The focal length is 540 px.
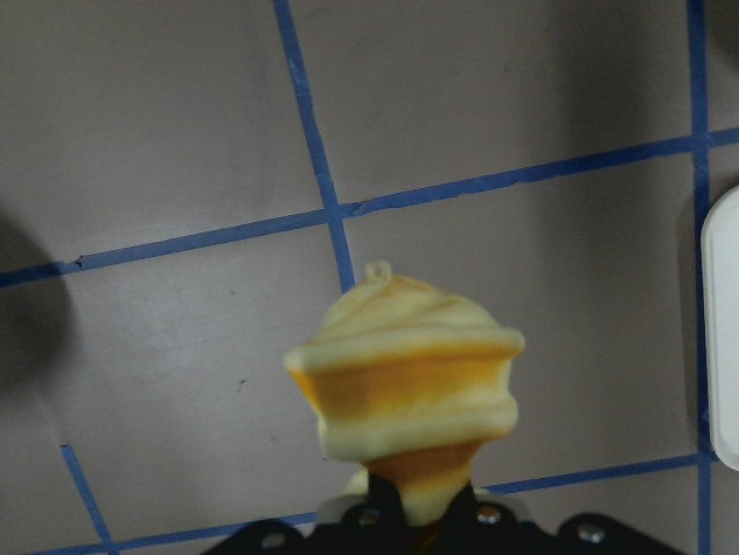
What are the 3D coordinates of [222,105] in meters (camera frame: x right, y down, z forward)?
(-0.093, -0.108, 0.342)

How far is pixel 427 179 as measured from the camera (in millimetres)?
353

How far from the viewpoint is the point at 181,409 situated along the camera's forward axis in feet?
1.351

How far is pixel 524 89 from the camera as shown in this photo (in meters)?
0.334

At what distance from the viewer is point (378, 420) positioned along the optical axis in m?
0.131

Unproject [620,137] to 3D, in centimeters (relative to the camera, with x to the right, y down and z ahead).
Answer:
(15.8, -8.8, 34.1)

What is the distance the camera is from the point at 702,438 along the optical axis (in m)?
0.407

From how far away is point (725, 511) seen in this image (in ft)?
1.403

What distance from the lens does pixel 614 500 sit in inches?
16.81

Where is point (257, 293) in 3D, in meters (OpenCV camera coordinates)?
(-0.078, 0.011, 0.381)

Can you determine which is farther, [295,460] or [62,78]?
[295,460]

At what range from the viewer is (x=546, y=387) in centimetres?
39.7

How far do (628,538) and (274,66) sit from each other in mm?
312

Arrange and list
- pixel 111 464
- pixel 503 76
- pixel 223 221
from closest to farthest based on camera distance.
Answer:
pixel 503 76, pixel 223 221, pixel 111 464

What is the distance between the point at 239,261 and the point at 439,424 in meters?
0.270

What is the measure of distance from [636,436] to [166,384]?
35.5 centimetres

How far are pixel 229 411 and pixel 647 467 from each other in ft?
1.062

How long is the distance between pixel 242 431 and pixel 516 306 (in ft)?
0.741

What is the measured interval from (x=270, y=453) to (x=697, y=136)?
0.372 m

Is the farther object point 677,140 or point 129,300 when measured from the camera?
point 129,300

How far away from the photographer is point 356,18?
324 mm

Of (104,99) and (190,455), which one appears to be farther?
(190,455)

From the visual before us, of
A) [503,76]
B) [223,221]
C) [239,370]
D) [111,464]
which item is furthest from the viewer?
[111,464]
